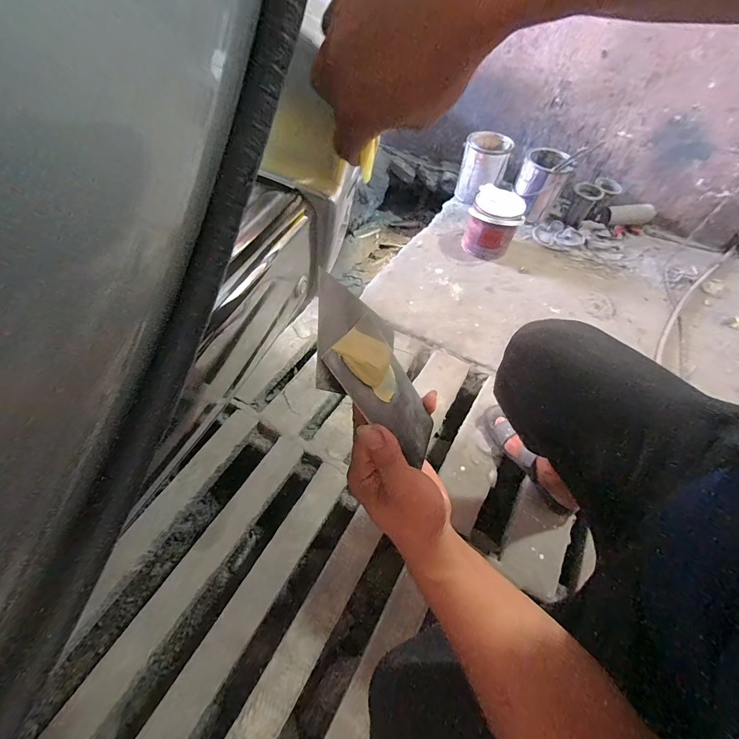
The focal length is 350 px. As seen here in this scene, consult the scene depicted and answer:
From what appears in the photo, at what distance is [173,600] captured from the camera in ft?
2.087

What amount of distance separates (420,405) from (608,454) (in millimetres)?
266

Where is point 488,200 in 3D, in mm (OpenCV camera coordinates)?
(377, -534, 1106)

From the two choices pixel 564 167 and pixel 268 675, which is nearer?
pixel 268 675

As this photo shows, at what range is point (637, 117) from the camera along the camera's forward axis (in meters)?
1.149

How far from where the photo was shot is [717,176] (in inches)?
45.45

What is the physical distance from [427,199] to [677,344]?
115.4 centimetres

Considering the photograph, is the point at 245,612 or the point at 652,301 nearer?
the point at 245,612

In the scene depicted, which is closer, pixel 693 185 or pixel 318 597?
pixel 318 597

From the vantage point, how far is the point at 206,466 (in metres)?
0.763

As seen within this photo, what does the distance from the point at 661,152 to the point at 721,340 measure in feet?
2.170

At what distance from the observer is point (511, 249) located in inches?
48.18

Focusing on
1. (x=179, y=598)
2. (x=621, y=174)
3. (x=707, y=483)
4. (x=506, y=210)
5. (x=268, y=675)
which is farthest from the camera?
(x=621, y=174)

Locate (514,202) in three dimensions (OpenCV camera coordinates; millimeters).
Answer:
(464, -534, 1119)

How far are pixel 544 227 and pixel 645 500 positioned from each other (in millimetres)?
1171

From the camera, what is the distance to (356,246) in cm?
155.1

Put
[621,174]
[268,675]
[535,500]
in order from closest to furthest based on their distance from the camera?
[268,675]
[535,500]
[621,174]

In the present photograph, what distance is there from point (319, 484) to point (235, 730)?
15.60 inches

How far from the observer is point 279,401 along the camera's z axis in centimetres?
83.3

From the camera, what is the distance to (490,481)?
29.82 inches

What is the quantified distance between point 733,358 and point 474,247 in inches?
32.42

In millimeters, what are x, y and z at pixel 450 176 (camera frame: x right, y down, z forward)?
(345, -817, 1484)

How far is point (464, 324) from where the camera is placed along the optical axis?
101.9 centimetres
